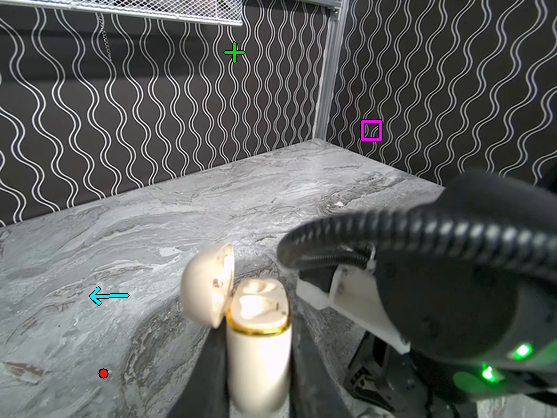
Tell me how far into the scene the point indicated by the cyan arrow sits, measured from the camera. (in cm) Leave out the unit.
29.9
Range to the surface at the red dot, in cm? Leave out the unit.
23.6
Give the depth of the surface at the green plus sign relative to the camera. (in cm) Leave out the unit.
57.4
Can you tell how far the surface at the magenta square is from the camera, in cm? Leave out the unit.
78.4
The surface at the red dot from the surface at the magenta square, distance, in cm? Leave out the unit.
83.5
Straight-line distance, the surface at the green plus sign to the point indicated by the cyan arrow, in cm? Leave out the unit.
57.3
